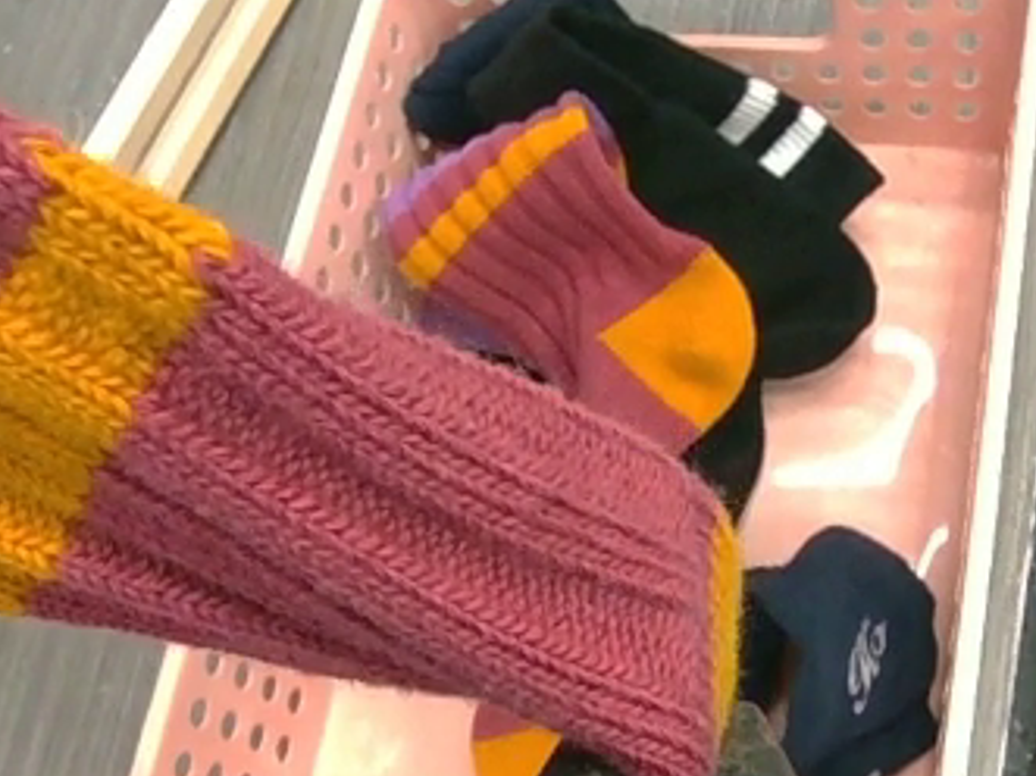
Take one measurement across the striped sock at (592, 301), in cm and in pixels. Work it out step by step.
Actual size ≈ 10.8 cm
Edge pixels: (464, 151), (704, 431)
Size in pixels = √((704 - 464)² + (431 - 151)²) = 369 px
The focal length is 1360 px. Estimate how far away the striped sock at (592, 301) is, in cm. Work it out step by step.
Distance from the camera = focal length · actual size / size in pixels = 1360 · 10.8 / 369 = 39.8 cm
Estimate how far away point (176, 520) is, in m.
0.118
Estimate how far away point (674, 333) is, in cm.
40.2
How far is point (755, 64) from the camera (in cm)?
43.5
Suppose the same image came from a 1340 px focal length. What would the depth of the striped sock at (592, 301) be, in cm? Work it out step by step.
Distance from the camera = focal length · actual size / size in pixels = 1340 · 10.8 / 369 = 39.2 cm
